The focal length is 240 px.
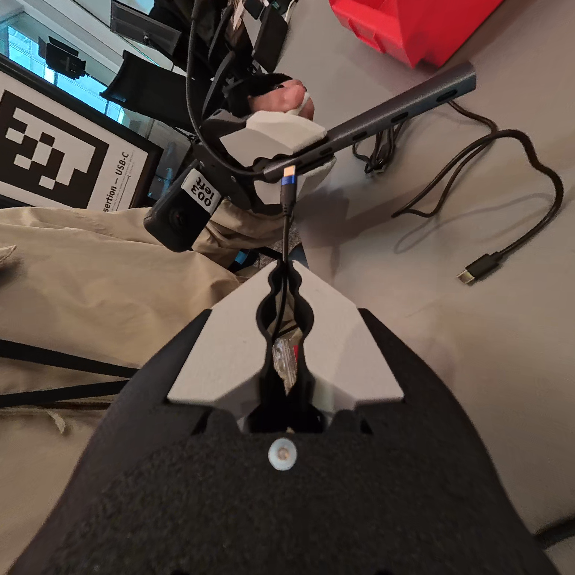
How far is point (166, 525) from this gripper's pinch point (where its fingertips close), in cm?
12.6

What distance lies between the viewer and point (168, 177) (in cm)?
412.8

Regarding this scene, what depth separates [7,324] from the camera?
23.5cm

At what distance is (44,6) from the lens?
3.110 m

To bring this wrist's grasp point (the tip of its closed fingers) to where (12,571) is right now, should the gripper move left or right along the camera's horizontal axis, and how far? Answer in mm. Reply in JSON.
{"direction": "left", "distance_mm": 44}

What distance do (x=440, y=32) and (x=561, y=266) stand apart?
0.216 meters

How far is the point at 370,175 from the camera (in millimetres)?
265

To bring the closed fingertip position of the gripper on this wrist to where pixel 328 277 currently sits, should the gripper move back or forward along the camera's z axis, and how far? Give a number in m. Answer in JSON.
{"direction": "forward", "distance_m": 0.122}

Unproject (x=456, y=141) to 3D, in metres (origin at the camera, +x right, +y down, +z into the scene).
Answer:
(0.142, -0.123, 0.203)

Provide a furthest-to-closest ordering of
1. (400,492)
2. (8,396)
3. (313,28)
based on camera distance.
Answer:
1. (313,28)
2. (8,396)
3. (400,492)

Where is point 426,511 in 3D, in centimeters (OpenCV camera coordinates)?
(2.4, 3.9, 4.2)

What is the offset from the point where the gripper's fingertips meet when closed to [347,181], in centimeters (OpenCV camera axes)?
(7.3, -11.2, 13.8)

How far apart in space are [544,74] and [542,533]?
0.916 ft

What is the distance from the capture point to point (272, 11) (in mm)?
576

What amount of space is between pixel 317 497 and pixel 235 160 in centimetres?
22.5

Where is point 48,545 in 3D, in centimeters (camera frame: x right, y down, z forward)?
(-4.1, 4.4, 4.1)

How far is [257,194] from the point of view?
0.225 m

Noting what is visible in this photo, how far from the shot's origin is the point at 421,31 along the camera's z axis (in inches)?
7.89

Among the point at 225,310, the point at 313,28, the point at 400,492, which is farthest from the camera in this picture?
the point at 313,28

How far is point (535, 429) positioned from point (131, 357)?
0.339m

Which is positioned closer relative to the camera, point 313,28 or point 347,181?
point 347,181

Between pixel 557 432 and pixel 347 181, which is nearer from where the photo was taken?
pixel 557 432

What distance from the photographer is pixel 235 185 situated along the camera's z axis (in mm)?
228

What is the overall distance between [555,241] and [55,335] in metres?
0.420

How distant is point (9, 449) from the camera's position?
19.4cm

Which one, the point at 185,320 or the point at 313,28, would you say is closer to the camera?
the point at 185,320

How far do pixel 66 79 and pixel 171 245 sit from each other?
4872 millimetres
